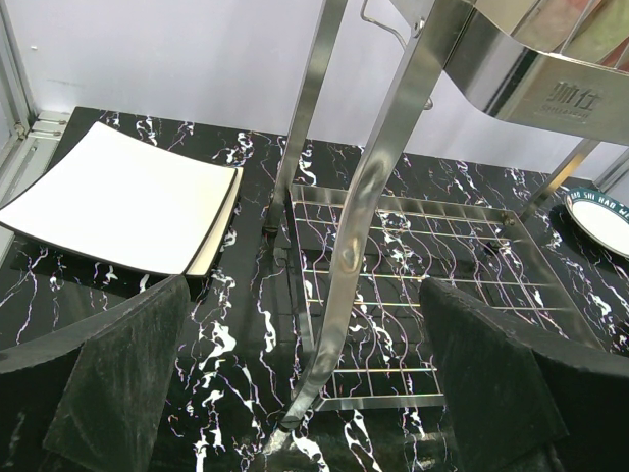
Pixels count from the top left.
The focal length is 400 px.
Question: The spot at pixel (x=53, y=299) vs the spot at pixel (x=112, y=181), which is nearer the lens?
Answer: The spot at pixel (x=53, y=299)

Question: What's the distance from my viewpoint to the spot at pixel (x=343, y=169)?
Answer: 28.0 in

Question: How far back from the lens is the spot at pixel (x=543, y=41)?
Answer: 7.1 in

